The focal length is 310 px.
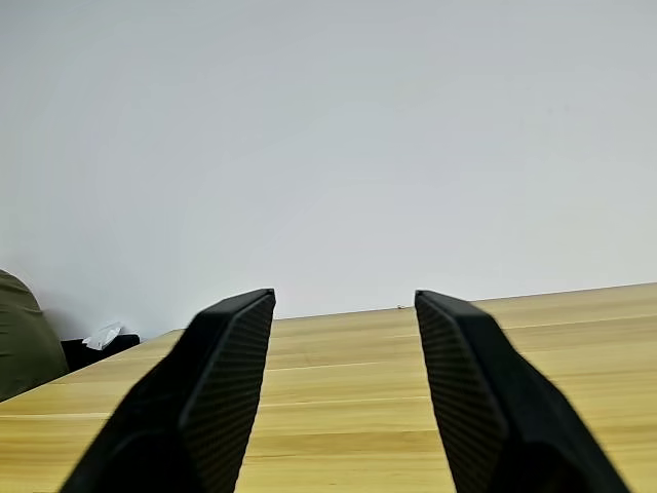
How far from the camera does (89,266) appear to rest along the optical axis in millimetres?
858

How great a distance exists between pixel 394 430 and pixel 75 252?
0.96 m

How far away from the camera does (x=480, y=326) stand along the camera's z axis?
0.07 m

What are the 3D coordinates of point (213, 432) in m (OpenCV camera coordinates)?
(-0.024, 0.033, 0.062)

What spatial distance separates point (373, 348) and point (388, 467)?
10.30 inches

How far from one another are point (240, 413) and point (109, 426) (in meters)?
0.03

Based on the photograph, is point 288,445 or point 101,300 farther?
point 101,300

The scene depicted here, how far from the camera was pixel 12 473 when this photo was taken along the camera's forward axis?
310 mm

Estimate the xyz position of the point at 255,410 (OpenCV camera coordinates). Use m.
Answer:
(-0.022, 0.040, 0.086)

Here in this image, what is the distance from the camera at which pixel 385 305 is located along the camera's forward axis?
75.0cm

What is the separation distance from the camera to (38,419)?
0.42 meters

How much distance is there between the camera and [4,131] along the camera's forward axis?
82.0 centimetres

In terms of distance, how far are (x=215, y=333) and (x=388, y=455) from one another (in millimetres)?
276

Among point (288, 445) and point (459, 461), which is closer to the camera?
point (459, 461)

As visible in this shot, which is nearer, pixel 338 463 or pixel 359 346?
pixel 338 463

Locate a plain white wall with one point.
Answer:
(330,133)

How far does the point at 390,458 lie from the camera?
0.911 ft

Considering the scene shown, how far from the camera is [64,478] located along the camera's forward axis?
302 millimetres
